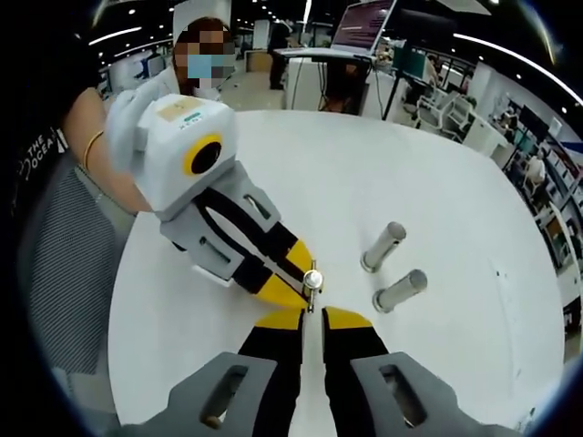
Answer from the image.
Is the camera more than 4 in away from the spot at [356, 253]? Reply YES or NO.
YES

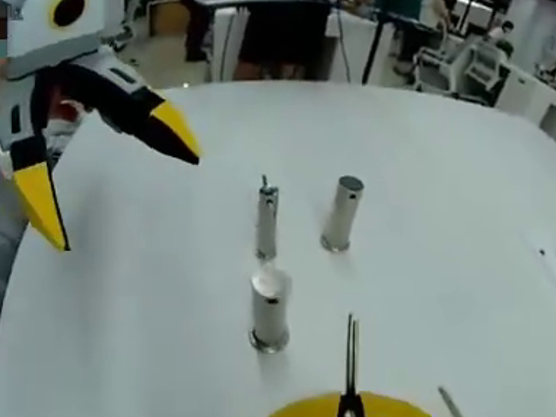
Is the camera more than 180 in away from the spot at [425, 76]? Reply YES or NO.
NO

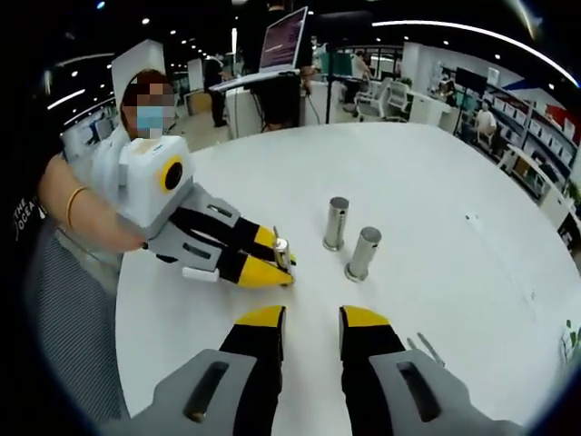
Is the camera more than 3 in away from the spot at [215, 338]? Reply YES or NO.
YES

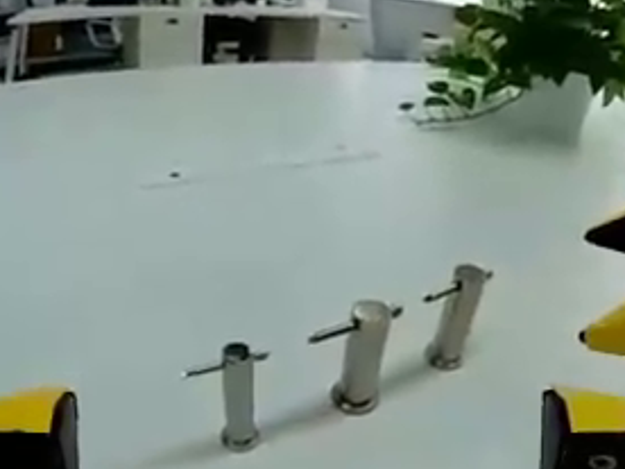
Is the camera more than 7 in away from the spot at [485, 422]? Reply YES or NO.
YES

